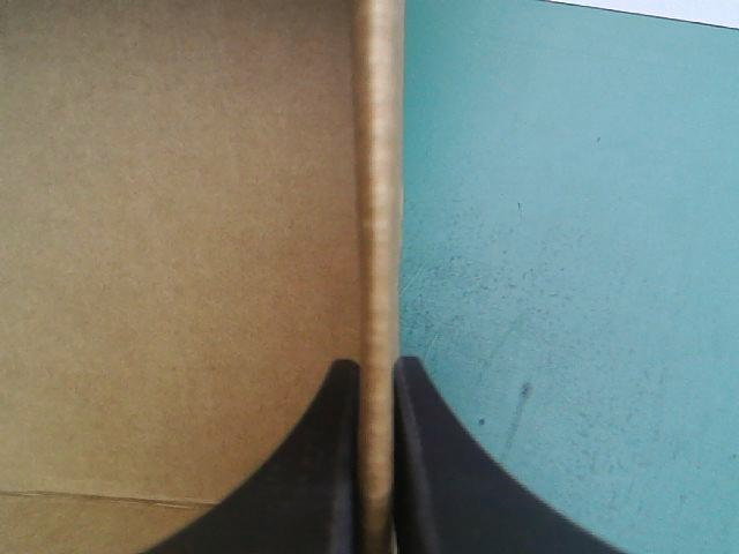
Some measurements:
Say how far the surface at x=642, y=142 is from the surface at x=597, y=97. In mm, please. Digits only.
55
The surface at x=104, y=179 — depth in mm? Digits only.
166
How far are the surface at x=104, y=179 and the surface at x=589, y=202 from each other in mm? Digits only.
376
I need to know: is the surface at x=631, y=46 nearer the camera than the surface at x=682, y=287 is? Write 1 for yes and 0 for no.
0
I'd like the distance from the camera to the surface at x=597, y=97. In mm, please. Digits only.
483
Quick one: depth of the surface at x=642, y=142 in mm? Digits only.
461
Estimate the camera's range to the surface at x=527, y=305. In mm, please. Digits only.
422
